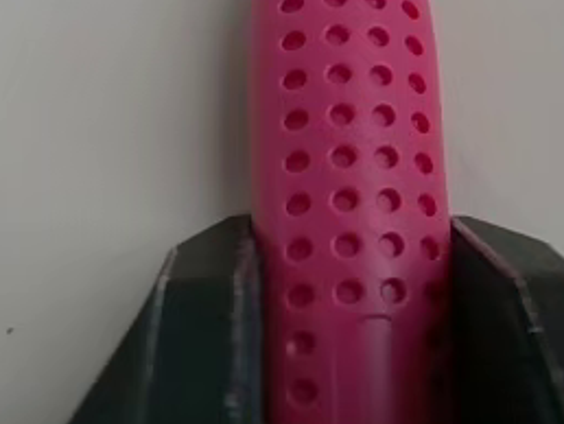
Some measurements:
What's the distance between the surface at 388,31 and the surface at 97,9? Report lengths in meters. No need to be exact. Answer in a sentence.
distance from the surface at 388,31 to the surface at 97,9 is roughly 0.04 m

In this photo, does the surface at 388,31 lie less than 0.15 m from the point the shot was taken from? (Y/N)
Y

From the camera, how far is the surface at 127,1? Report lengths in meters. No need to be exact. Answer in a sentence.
The distance between the lens and the surface at 127,1 is 0.11 m.

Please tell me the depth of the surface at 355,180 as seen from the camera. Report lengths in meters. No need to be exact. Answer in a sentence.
Looking through the camera, the surface at 355,180 is about 0.09 m away.

